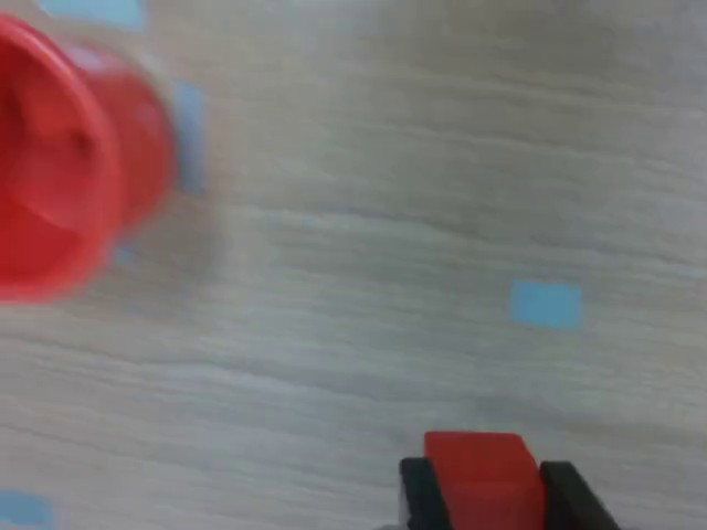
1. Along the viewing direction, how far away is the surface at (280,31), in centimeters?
Looks like 26.8 cm.
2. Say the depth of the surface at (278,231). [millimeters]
That's 293 mm.
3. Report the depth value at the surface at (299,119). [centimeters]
Roughly 27.8 cm.
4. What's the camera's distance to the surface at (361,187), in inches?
The camera is 11.1 in from the surface at (361,187).
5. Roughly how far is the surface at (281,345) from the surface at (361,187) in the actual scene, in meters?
About 0.083 m, straight-line.
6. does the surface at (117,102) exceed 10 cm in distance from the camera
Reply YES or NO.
YES
